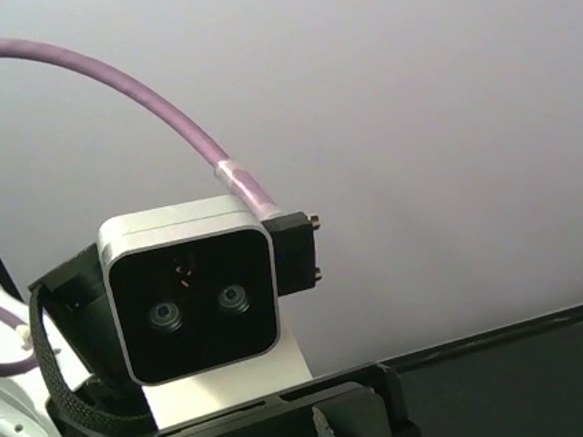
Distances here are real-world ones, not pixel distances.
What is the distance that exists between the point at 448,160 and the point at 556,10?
0.621 feet

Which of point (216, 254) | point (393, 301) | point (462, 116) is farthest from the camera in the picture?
point (393, 301)

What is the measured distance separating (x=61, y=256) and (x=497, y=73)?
49.6 cm

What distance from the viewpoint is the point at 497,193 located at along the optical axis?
0.707 metres

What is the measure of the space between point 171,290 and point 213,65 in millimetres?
443

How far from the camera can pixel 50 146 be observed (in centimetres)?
57.9

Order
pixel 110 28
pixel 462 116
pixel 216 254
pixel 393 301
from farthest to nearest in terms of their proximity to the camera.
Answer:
pixel 393 301 > pixel 462 116 > pixel 110 28 > pixel 216 254

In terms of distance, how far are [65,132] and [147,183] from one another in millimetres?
87

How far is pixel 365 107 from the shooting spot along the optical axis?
0.621 meters

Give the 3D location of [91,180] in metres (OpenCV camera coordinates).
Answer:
(-0.191, -0.035, 0.603)

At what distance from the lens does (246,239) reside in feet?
0.543

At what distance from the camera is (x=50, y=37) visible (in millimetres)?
535

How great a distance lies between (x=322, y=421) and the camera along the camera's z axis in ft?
0.539

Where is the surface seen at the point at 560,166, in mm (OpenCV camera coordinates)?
(331, -64, 708)

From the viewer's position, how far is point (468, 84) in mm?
632

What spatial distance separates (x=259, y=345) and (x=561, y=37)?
0.589 meters

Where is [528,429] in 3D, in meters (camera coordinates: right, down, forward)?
(0.261, 0.232, 0.617)

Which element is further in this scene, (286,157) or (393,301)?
(393,301)

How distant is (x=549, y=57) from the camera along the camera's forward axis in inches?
24.97

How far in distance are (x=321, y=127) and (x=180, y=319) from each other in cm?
47.7

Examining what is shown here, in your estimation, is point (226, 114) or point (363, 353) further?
point (363, 353)

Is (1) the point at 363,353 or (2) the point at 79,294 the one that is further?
(1) the point at 363,353

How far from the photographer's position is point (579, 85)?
0.659m
